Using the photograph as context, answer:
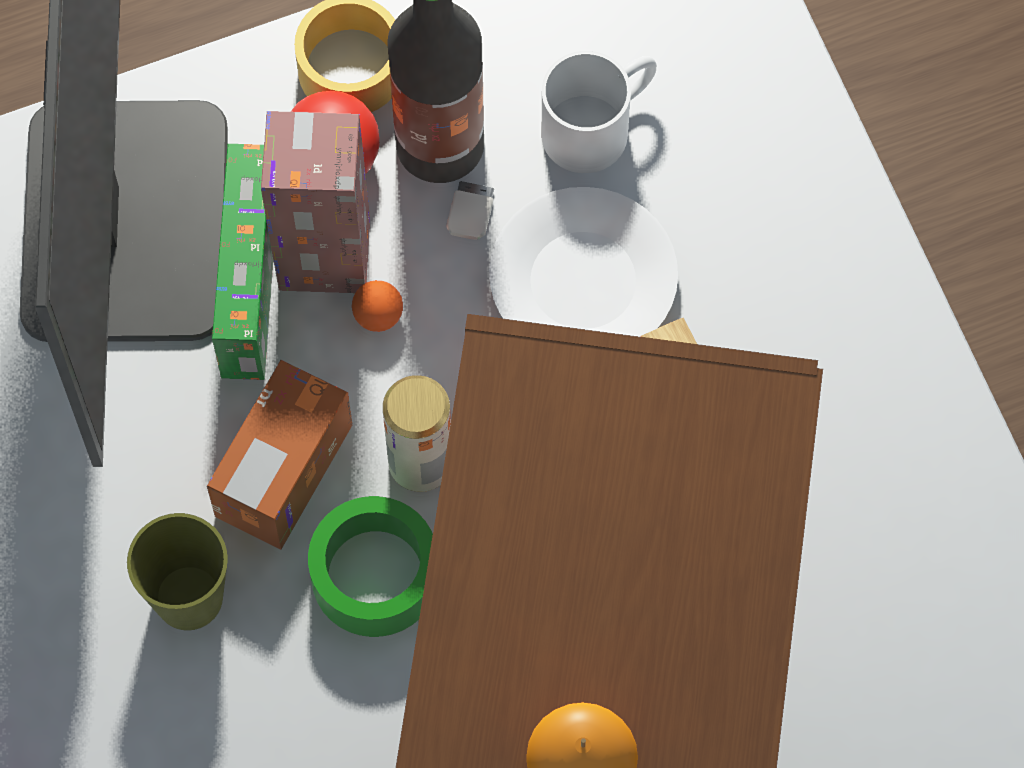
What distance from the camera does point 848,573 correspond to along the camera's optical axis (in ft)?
8.575

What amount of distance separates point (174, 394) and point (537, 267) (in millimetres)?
321

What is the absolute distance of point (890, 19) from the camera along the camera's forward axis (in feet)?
12.176

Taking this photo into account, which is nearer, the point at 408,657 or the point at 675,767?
the point at 675,767

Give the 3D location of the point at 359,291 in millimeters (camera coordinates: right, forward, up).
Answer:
(-126, 2666, 76)

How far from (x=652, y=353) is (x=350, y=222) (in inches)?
28.67

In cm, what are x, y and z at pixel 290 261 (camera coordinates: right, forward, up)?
(-18.2, 264.5, 10.1)

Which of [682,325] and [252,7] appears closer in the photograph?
[682,325]

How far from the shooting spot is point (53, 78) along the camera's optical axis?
2283 millimetres

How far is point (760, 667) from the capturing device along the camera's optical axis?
71.28 inches

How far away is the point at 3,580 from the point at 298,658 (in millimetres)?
249

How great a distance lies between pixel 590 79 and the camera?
2735mm

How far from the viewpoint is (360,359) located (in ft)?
8.799

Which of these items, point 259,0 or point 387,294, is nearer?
point 387,294

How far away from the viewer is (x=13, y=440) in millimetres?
2656

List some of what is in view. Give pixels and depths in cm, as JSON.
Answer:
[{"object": "monitor", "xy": [117, 209], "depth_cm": 271.5}]

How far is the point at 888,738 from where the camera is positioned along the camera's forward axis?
8.411 ft

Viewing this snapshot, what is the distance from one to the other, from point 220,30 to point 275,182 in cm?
122.7
